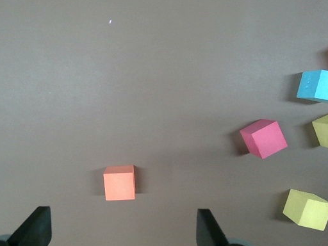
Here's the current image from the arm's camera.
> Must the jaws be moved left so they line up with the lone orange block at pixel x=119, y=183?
Yes.
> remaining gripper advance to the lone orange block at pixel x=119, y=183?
Approximately 36 centimetres.
